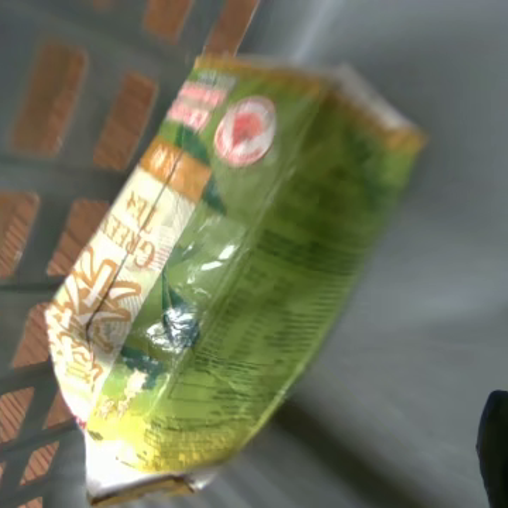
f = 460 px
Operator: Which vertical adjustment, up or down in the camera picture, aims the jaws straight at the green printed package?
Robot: up
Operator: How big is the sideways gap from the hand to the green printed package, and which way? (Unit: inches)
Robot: left 0.2 inches
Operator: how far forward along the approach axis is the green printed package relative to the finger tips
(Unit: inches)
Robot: 0.7 inches
